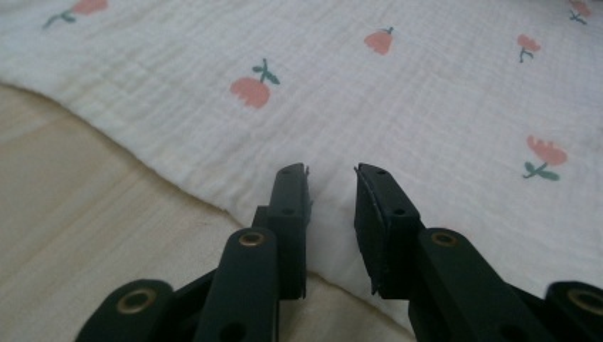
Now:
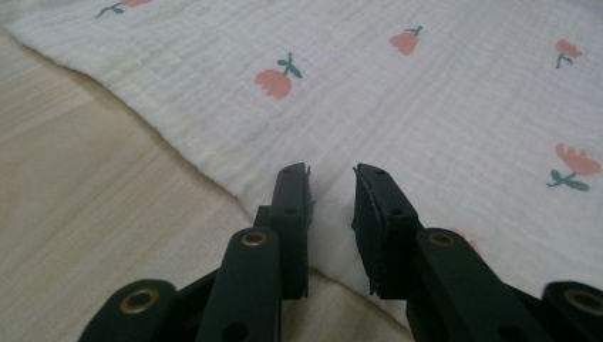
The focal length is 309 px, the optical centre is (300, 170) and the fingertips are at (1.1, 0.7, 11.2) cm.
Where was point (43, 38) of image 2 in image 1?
out of view
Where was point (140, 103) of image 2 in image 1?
[105, 122]
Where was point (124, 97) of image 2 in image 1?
[87, 117]
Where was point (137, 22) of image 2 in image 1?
[92, 31]
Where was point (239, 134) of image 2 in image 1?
[219, 147]
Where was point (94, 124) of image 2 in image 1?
[54, 149]
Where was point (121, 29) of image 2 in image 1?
[75, 40]
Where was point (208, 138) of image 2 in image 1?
[186, 154]
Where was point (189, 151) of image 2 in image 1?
[167, 170]
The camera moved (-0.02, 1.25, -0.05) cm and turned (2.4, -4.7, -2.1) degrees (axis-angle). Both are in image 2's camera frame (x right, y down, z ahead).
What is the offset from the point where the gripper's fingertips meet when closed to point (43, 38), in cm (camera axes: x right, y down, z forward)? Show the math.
Match in image 1: out of view, so can't triangulate
Depth by eye ≈ 14.1 cm
Right of the camera = (x - centre x) · depth / focal length = (43 - 300) · 14.1 / 309 = -11.7 cm
Down from the camera = (y - centre y) · depth / focal length = (38 - 170) · 14.1 / 309 = -6.0 cm
From the fingertips = (right, down, depth) - fingertips = (-11.7, -6.0, 14.1) - (1.1, 0.7, 11.2) = (-12.8, -6.7, 2.9) cm
Between the fingers? no
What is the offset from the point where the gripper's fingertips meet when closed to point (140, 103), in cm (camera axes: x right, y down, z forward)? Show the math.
Match in image 1: (105, 122)
Lens distortion: small
With the camera's turn undone = (105, 122) rotated by (-2.4, 4.7, 2.1) degrees = (141, 131)
Parallax in y = 131 - 103 = 28 px
Pixels from centre = 131 - 170 = -39 px
Depth = (focal length · move down - pixels from centre · move ahead) / parallax = (309 · 1.25 - (-39) · (-0.05)) / 28 = (386.25 - 1.95) / 28 = 384.3 / 28 = 13.7 cm
Right of the camera = (x - centre x) · depth / focal length = (140 - 300) · 13.7 / 309 = -7.1 cm
Down from the camera = (y - centre y) · depth / focal length = (103 - 170) · 13.7 / 309 = -3.0 cm
From the fingertips = (right, down, depth) - fingertips = (-7.1, -3.0, 13.7) - (1.1, 0.7, 11.2) = (-8.2, -3.7, 2.5) cm
Between the fingers? no
